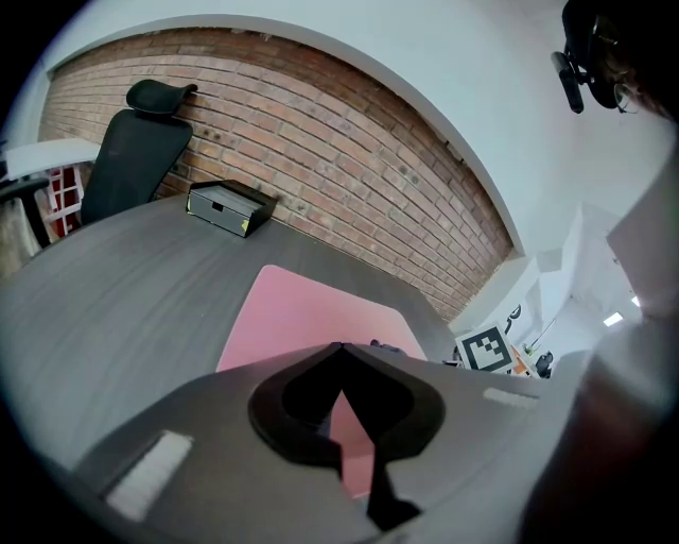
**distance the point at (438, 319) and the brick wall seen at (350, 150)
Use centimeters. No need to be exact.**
83

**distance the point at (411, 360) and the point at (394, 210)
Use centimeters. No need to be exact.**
69

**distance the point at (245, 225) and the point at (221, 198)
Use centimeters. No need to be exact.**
12

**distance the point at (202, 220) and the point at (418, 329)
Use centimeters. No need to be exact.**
73

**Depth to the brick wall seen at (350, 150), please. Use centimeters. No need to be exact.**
53

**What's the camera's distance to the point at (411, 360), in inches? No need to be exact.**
3

